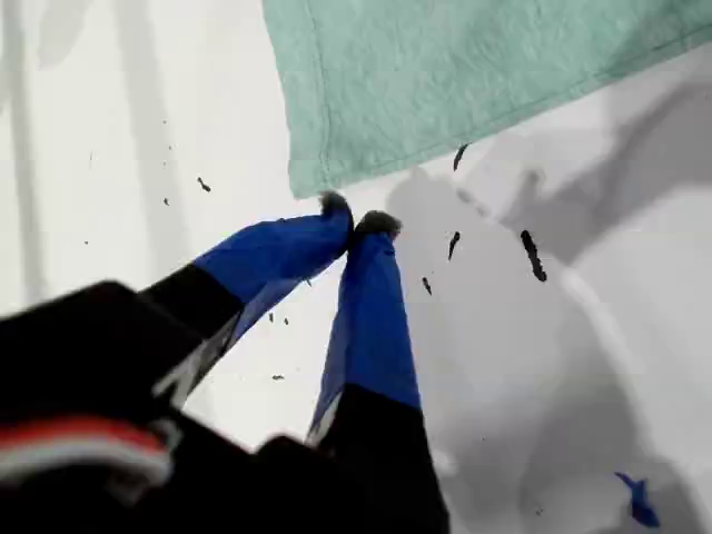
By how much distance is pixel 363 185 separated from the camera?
8.18 inches

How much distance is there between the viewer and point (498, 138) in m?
0.175

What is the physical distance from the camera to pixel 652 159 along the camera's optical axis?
0.505 feet

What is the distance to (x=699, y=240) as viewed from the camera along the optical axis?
15.0 cm

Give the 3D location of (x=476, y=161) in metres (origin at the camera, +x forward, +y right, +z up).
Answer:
(0.181, 0.041, 0.035)

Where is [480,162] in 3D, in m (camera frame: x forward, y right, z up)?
(0.180, 0.042, 0.034)

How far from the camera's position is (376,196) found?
0.206 m

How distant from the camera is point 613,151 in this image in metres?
0.159

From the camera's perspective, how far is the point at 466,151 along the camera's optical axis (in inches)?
7.19

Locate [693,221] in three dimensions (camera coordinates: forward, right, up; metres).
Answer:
(0.150, 0.093, 0.012)

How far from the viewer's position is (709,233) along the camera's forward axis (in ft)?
0.488

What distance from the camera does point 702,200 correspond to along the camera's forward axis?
5.85 inches
